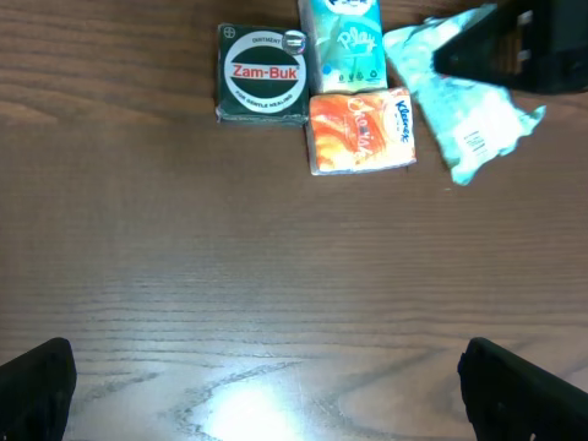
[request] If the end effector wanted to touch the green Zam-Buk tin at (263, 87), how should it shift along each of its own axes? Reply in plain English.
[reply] Move the gripper 0.001 m to the left, 0.035 m up and 0.211 m forward.
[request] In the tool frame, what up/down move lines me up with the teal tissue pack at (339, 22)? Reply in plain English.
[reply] The up/down move of the end effector in its own frame that lines it up with the teal tissue pack at (339, 22) is 0.075 m up.
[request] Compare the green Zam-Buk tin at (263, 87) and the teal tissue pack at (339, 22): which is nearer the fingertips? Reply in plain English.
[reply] The nearer one: the green Zam-Buk tin.
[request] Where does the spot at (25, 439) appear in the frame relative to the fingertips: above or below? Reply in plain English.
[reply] In the frame, the spot at (25, 439) is below the fingertips.
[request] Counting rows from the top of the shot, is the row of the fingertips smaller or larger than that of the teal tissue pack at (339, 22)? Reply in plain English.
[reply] The row number is larger for the fingertips.
